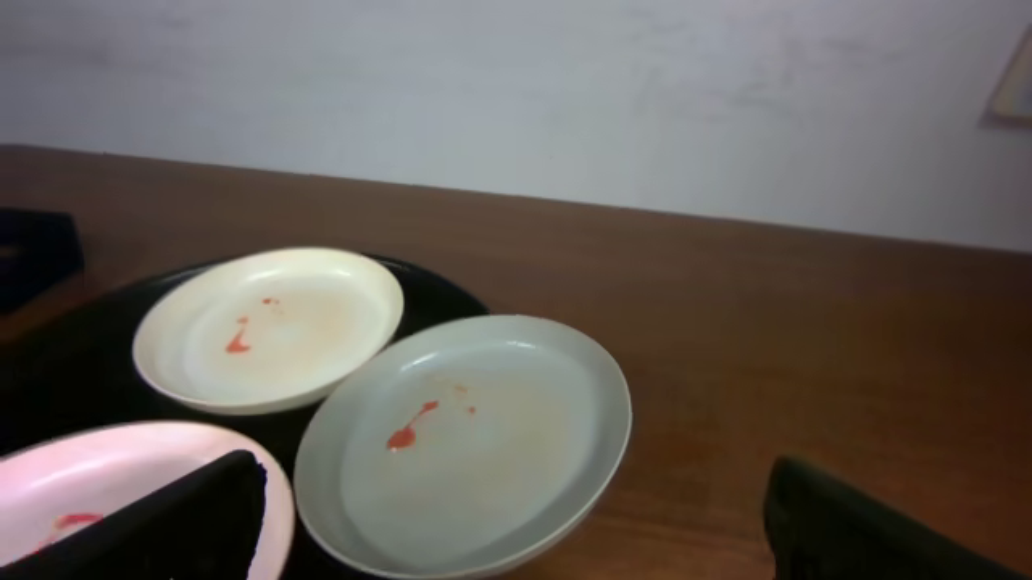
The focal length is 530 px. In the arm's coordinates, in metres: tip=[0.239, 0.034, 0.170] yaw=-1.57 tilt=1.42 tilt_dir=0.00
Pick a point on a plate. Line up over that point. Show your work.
Plate: at (463, 443)
Spot straight below the gripper: below the picture
Gap right in the picture ≈ -0.025 m
Gap up in the picture ≈ 0.142 m
Picture right, in the arm's axes = (cos(yaw), sin(yaw)) = (cos(-1.57), sin(-1.57)) = (0.001, -1.000)
Picture up, in the arm's axes = (-sin(yaw), cos(yaw)) = (1.000, 0.001)
Move = gap right * picture right + gap up * picture up = -0.025 * (0.001, -1.000) + 0.142 * (1.000, 0.001) = (0.142, 0.025) m
New position = tip + move = (0.239, 0.034) + (0.142, 0.025) = (0.381, 0.059) m
Distance to move = sqrt(0.142^2 + 0.025^2) = 0.144 m
Already lined up (within 0.02 m)? 0.144 >= 0.02, so no
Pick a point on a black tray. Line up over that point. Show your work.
Black tray: at (73, 387)
Spot straight below the gripper: below the picture
Gap right in the picture ≈ -0.297 m
Gap up in the picture ≈ 0.194 m
Picture right, in the arm's axes = (cos(yaw), sin(yaw)) = (cos(-1.57), sin(-1.57)) = (0.001, -1.000)
Picture up, in the arm's axes = (-sin(yaw), cos(yaw)) = (1.000, 0.001)
Move = gap right * picture right + gap up * picture up = -0.297 * (0.001, -1.000) + 0.194 * (1.000, 0.001) = (0.194, 0.297) m
New position = tip + move = (0.239, 0.034) + (0.194, 0.297) = (0.433, 0.331) m
Distance to move = sqrt(0.194^2 + 0.297^2) = 0.355 m
Already lined up (within 0.02 m)? 0.355 >= 0.02, so no
